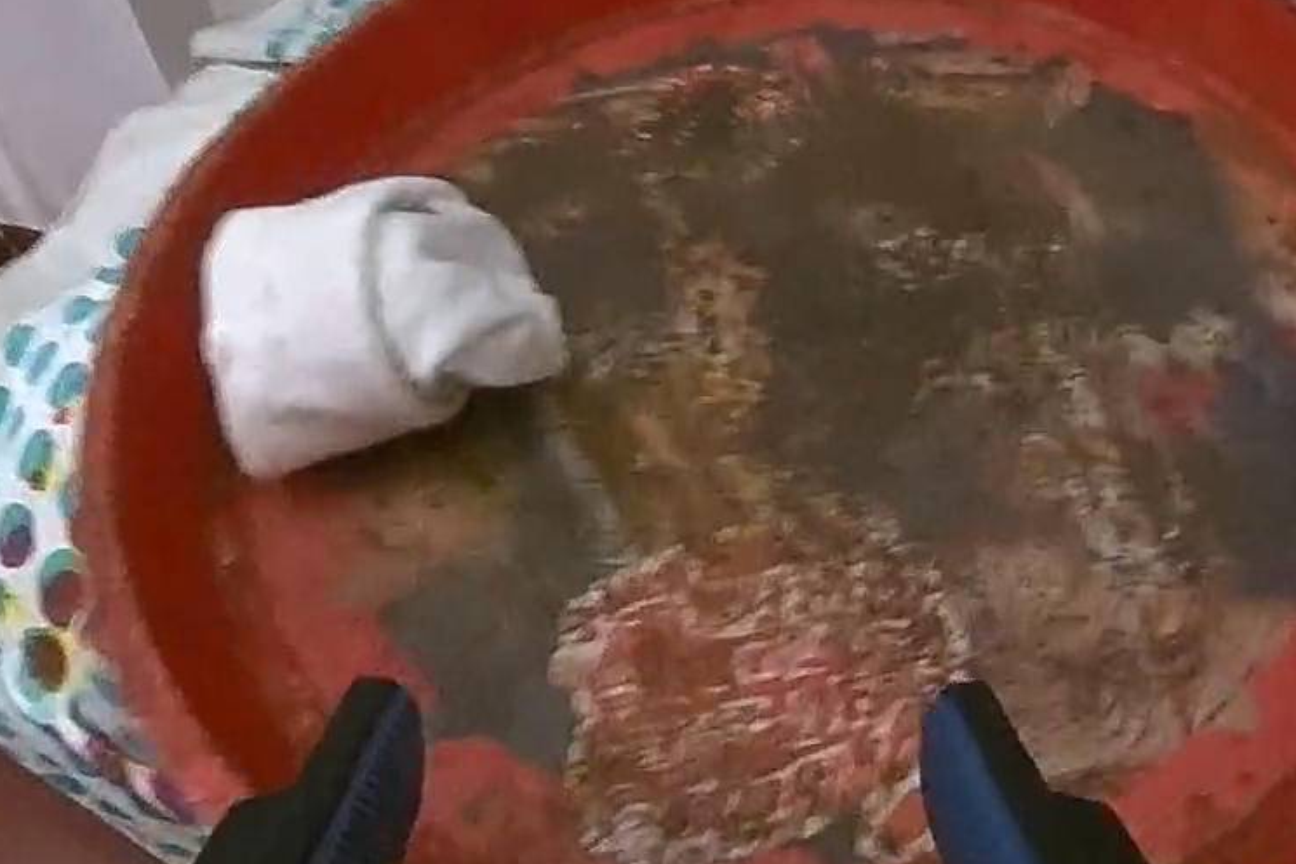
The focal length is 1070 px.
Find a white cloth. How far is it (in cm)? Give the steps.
Location: (352, 313)
Edge pixels: (332, 191), (410, 430)
Size in the image = √((410 − 332)² + (430 − 191)²) = 251 px
Real size ≈ 5.1 cm
Depth = focal length × real size / size in the image = 1070 × 5.1 / 251 = 21.7 cm
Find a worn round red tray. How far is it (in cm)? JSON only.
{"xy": [1028, 298], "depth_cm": 23.5}
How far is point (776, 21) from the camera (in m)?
0.318
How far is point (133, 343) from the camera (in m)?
0.217
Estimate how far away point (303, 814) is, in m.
0.088
